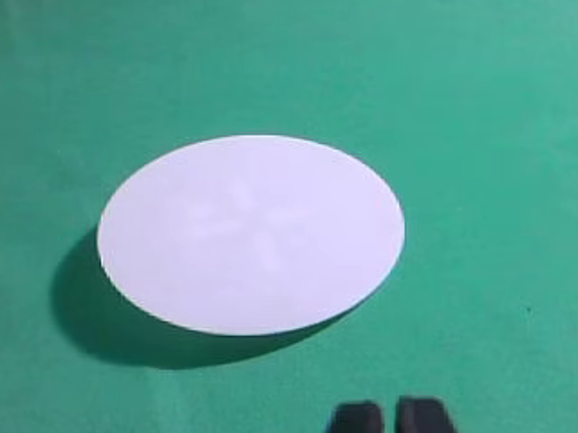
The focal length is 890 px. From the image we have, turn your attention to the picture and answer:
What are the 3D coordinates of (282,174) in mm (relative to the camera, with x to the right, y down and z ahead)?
(-3, -18, 378)

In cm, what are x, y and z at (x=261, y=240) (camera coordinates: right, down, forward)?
(-1.1, 0.9, 34.7)

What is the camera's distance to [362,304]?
1.054 feet

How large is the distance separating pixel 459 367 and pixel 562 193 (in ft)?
0.332

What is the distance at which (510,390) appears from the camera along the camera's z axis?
279 mm

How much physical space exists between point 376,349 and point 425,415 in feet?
0.642

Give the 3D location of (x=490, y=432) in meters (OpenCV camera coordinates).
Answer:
(0.062, 0.066, 0.268)

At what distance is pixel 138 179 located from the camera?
1.243ft

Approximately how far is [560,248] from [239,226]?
0.410 feet

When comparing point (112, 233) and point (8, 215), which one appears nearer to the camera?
point (112, 233)

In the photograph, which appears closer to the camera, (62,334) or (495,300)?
(495,300)

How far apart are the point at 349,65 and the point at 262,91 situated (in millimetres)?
48

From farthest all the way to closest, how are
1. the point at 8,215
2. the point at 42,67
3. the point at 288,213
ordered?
the point at 42,67, the point at 8,215, the point at 288,213

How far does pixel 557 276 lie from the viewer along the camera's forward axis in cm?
31.5

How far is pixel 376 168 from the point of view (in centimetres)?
38.6

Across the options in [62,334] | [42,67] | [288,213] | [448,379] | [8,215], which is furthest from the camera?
[42,67]

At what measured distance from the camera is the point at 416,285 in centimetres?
32.4

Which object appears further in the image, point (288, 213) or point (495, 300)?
point (288, 213)

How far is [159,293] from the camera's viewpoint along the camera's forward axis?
0.327 meters

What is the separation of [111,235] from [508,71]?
210mm

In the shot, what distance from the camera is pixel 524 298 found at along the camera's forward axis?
0.309 m

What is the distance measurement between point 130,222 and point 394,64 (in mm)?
173

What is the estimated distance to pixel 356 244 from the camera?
0.341m
